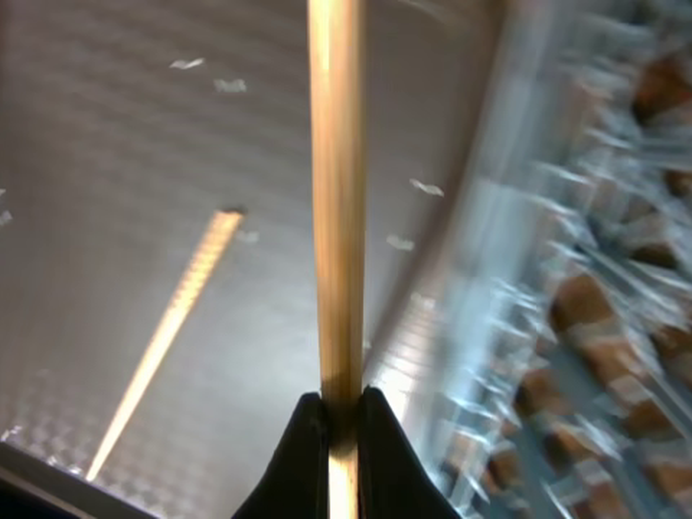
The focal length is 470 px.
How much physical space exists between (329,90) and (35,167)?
11.86 inches

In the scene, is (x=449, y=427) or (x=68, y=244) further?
(x=68, y=244)

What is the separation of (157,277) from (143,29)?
0.144 metres

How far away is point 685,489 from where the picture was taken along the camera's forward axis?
0.255 meters

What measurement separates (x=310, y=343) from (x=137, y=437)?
153 mm

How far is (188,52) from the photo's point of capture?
0.843 ft

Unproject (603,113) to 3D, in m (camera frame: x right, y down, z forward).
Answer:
(0.122, -0.069, 0.219)

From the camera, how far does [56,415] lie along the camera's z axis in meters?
0.340

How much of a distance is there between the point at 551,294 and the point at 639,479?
0.119 m

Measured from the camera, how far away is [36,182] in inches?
11.63

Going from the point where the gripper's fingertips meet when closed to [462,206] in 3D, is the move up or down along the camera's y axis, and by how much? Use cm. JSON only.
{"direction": "up", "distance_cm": 6.2}

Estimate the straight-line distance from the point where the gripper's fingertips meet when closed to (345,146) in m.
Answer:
0.057

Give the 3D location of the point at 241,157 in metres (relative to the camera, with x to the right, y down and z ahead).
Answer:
(-0.059, -0.058, 0.265)

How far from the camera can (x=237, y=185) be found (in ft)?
0.883

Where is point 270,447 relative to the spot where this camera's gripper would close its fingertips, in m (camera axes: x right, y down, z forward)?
(-0.050, 0.090, 0.214)

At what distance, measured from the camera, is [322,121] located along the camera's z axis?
0.068 m

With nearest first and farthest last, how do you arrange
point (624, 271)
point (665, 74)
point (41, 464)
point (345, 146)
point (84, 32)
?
point (345, 146) → point (665, 74) → point (624, 271) → point (84, 32) → point (41, 464)

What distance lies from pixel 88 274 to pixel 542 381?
0.940 feet

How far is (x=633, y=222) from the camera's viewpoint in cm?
22.2

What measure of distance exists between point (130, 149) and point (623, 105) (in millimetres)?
265

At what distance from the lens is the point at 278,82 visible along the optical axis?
0.251 metres

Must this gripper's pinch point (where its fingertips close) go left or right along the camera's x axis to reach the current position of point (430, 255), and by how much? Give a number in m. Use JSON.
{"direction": "right", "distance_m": 0.046}

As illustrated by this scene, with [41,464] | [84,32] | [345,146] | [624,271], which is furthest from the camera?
[41,464]

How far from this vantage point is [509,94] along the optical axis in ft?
0.746

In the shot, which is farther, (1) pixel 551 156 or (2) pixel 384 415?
(1) pixel 551 156

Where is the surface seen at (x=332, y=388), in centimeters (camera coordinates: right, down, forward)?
(-0.2, 2.4, 8.6)

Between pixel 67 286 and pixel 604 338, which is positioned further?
pixel 67 286
